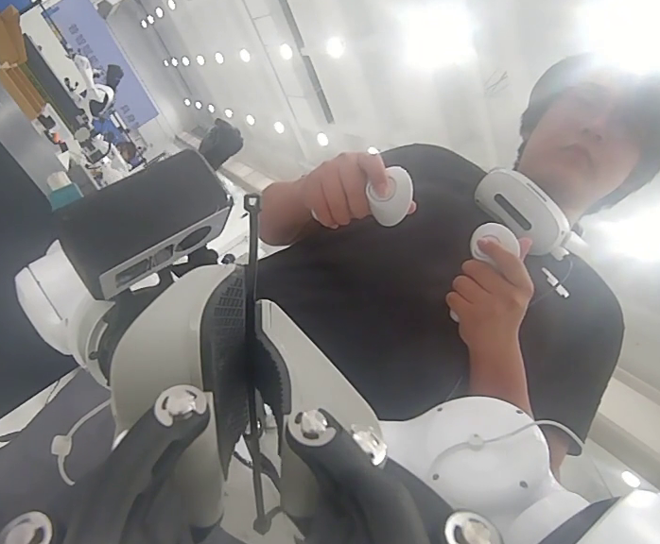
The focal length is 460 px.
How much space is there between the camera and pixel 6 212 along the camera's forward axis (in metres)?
0.588

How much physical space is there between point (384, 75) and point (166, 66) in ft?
10.774

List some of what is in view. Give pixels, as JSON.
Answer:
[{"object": "black zip tie", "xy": [253, 238]}]

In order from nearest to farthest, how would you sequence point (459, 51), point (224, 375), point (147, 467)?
point (147, 467), point (224, 375), point (459, 51)

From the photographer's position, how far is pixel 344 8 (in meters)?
5.528

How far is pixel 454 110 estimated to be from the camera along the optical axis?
16.735ft

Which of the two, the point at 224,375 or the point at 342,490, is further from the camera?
the point at 224,375

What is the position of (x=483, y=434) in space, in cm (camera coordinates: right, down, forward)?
(14.1, 15.0, 43.0)

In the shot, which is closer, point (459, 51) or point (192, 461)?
point (192, 461)

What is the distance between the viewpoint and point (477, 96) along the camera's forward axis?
482.0cm

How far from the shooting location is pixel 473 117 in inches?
195.75

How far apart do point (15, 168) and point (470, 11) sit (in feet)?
15.616

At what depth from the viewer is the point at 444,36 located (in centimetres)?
476.1

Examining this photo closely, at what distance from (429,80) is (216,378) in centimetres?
553.9

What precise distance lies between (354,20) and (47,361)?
5735 millimetres

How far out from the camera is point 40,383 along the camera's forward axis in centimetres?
70.3

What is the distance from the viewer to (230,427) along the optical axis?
0.113 meters

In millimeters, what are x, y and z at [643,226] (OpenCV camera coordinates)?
(2632, -378, 4212)
